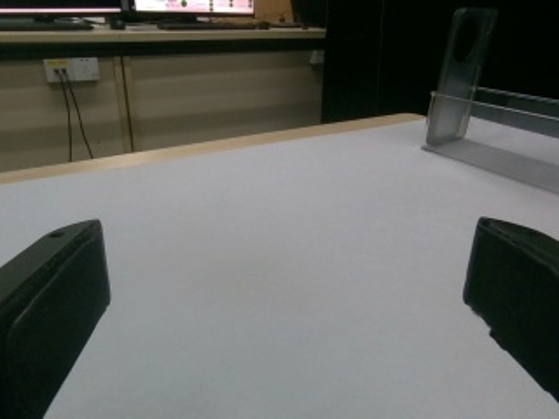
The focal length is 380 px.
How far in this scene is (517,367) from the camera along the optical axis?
0.207 meters

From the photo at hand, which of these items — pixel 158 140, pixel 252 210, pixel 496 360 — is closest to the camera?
pixel 496 360

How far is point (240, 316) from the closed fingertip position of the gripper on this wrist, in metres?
0.126

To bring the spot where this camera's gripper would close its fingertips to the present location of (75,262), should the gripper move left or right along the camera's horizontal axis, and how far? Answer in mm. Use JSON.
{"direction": "left", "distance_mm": 42}

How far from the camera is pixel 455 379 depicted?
0.647 feet

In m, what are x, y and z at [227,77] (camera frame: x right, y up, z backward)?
(-0.228, 0.577, -1.645)

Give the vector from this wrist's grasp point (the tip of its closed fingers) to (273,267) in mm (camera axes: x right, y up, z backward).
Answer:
(-5, -34, -155)

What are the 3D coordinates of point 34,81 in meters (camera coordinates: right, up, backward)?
(-0.825, 0.432, -1.203)

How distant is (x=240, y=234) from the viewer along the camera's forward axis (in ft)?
1.000

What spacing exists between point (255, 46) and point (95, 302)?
4.270 feet

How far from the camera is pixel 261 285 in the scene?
251 millimetres

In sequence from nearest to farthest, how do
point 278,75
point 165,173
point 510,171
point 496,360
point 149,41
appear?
point 496,360
point 165,173
point 510,171
point 149,41
point 278,75

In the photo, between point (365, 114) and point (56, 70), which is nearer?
point (56, 70)

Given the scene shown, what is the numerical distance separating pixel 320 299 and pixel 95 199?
9.01 inches

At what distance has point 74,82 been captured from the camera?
50.51 inches

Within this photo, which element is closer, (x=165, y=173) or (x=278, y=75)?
(x=165, y=173)

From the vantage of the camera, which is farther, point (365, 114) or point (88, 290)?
point (365, 114)

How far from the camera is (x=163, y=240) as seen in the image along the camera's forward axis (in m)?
0.290

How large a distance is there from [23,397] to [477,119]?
1.620ft

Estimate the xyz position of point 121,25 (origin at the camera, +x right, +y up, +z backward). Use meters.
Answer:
(-0.645, 0.751, -1.490)

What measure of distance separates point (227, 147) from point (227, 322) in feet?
1.191

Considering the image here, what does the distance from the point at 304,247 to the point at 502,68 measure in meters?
1.081

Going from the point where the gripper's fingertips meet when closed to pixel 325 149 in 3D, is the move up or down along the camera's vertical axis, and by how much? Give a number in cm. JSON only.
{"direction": "up", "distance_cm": 8.6}

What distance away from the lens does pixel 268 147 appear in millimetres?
491

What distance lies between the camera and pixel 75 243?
7.7 centimetres

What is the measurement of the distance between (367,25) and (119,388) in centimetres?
152.7

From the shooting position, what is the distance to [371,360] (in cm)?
20.4
